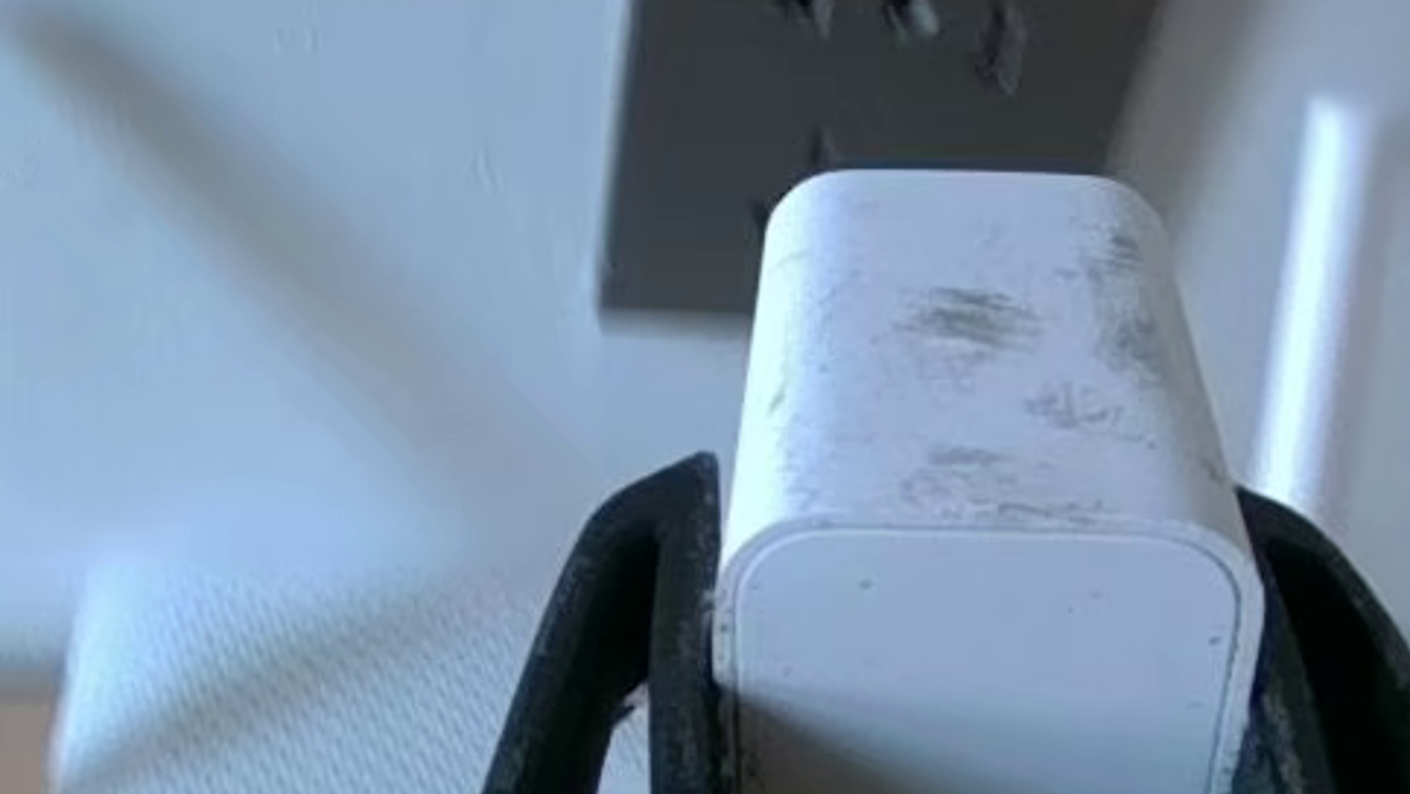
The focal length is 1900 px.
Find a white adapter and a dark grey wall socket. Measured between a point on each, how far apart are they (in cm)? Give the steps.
White adapter: at (988, 614), depth ≈ 10.2 cm
Dark grey wall socket: at (885, 1), depth ≈ 31.2 cm
Offset across the image ≈ 10.2 cm
Depth offset = 31.2 - 10.2 = 21.0 cm
Total distance = √(offset across the image² + depth offset²) = √(10.2² + 21.0²) = 23.3 cm
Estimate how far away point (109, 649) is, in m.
0.351
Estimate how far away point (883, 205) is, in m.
0.130
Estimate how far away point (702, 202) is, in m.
0.331
